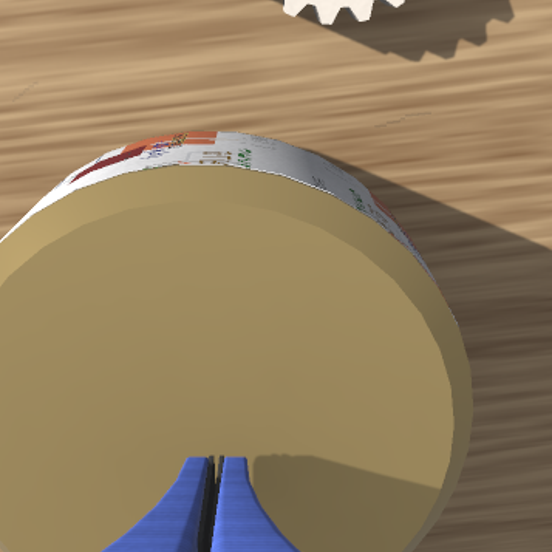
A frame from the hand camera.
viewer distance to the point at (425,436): 12.3 centimeters
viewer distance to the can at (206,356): 11.7 centimeters
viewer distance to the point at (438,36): 13.6 centimeters
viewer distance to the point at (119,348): 11.7 centimeters
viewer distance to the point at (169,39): 13.6 centimeters
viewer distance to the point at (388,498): 12.7 centimeters
